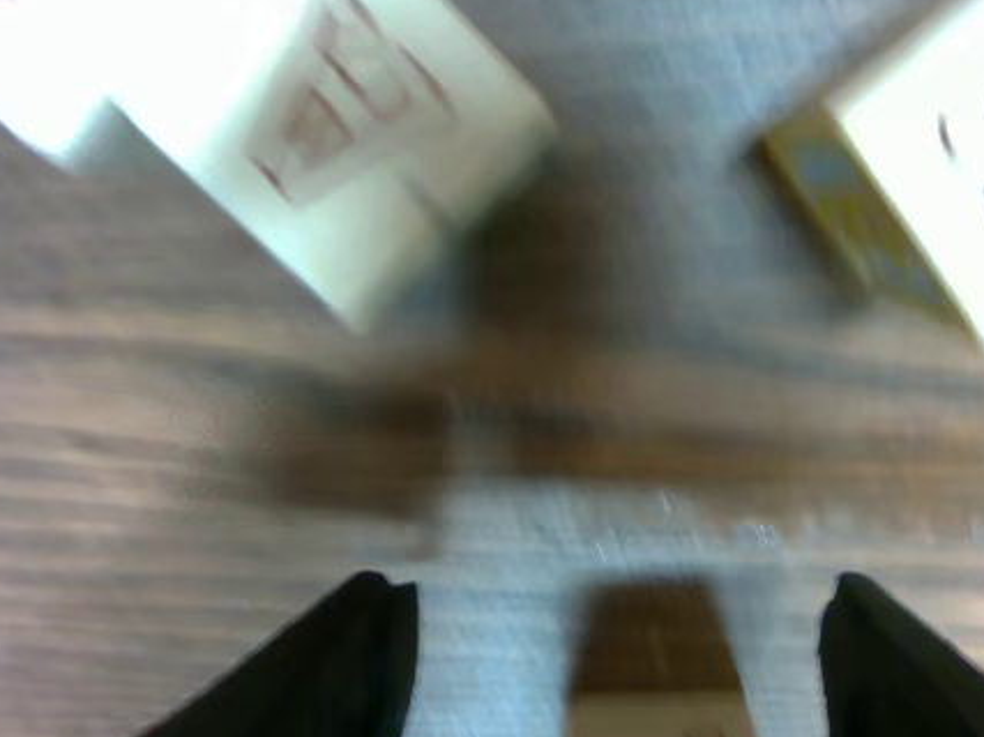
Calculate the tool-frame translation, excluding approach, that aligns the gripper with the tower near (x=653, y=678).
Shift 1.1 cm to the right and 2.5 cm down.
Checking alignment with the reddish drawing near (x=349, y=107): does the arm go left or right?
Looks like left.
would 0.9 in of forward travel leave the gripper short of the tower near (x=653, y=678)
no
